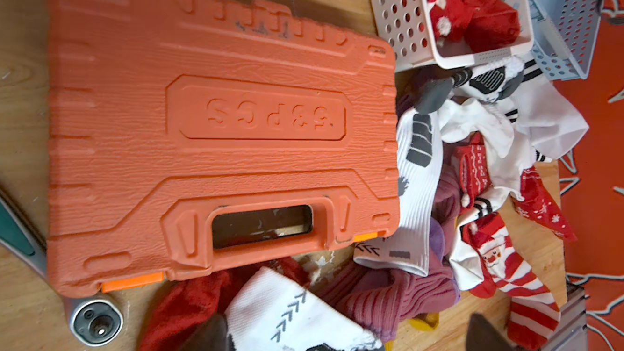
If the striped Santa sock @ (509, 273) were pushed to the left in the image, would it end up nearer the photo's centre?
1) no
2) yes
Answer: 2) yes
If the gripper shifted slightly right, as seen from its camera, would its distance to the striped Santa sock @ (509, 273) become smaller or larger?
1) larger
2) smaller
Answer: 2) smaller
